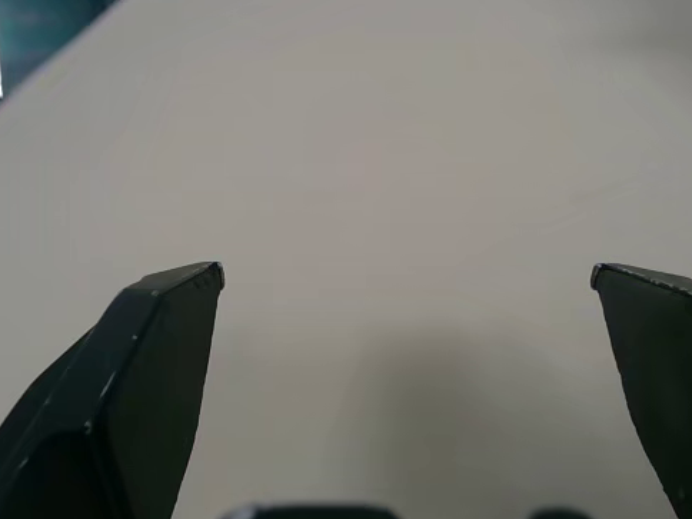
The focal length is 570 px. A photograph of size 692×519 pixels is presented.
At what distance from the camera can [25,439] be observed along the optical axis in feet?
0.196

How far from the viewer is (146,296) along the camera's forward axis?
7.6cm

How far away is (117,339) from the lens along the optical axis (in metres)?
0.068

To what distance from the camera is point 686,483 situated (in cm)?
7.5

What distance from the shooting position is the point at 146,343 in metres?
0.069

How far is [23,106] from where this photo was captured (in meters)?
0.352

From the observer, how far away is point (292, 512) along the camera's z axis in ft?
0.180

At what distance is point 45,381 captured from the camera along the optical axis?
65mm

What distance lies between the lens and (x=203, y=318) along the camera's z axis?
0.093 metres
